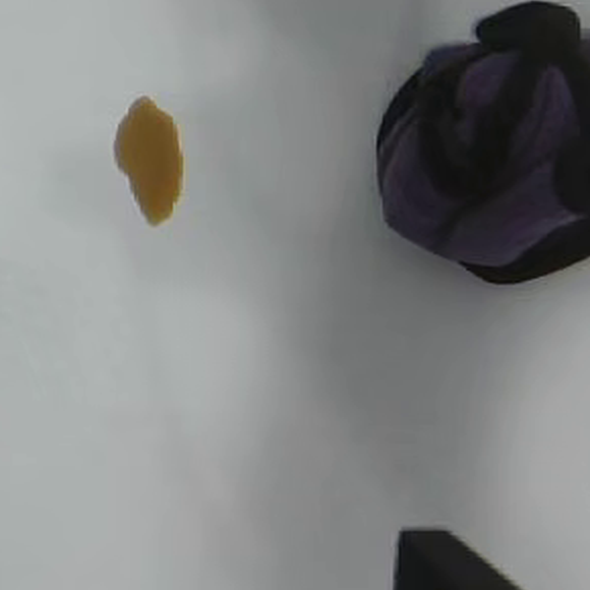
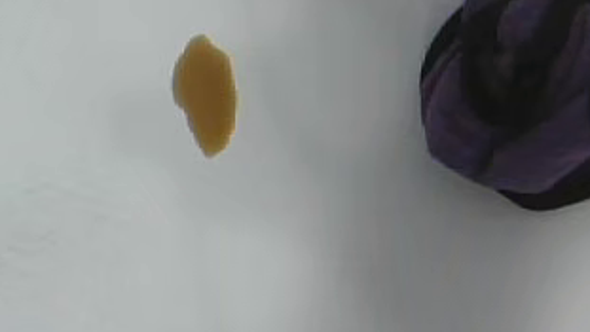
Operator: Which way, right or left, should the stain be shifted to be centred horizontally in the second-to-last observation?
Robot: Right.
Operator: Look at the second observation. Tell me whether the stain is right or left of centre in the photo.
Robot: Left.
